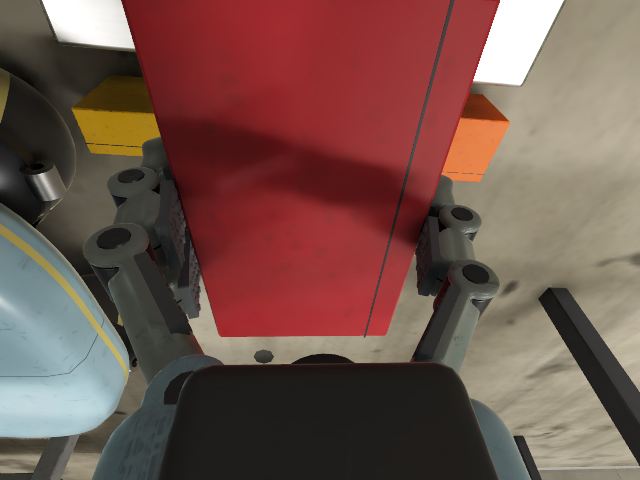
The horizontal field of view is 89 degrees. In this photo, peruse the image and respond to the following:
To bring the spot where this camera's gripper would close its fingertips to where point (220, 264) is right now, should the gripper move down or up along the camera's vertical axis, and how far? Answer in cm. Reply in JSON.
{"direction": "down", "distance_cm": 3.2}

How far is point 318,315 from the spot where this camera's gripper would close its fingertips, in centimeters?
6.2

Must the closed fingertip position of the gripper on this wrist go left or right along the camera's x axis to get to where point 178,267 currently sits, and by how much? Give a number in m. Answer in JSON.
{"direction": "left", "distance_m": 0.037}

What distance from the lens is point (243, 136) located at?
0.098 metres

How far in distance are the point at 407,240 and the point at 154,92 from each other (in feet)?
0.322

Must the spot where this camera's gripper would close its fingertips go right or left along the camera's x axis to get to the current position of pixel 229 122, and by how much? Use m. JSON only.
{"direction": "left", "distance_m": 0.020}

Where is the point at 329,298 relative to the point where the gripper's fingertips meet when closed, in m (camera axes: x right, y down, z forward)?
(0.010, 0.049, 0.009)

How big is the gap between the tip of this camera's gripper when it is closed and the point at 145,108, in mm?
278

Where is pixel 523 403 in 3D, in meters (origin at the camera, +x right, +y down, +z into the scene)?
(0.768, 0.617, 1.238)

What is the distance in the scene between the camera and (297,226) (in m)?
0.123

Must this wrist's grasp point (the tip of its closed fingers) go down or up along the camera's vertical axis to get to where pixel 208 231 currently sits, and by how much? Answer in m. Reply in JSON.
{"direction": "down", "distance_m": 0.018}

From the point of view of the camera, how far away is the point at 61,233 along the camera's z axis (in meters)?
0.559

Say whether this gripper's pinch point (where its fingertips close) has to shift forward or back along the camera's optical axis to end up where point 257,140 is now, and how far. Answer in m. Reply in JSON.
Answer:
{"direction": "back", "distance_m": 0.045}

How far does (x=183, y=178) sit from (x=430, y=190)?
3.28 inches

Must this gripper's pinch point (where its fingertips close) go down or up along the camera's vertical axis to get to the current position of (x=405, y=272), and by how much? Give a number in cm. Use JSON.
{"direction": "down", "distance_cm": 3.6}

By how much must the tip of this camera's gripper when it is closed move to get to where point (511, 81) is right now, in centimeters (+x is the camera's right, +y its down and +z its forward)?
(19.8, -13.8, 18.6)

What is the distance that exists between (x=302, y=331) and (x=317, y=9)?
139 mm

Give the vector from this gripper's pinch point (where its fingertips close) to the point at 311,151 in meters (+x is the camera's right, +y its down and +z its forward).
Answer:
(0.003, -0.006, -0.042)

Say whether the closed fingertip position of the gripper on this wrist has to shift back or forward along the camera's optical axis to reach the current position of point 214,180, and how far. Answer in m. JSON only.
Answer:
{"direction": "back", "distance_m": 0.036}

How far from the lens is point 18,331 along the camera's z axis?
30.0cm
